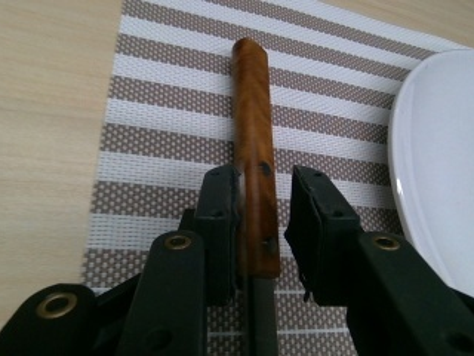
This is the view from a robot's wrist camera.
Depth-wise, of the placemat and the wooden handle, the nearer is the wooden handle.
Side to side, the width of the wooden handle is about 1.2 cm.
The actual distance between the plate at [468, 146] and the wooden handle at [256, 235] is close to 14.4 cm.
In camera coordinates, the plate has a depth of 16.8 cm.
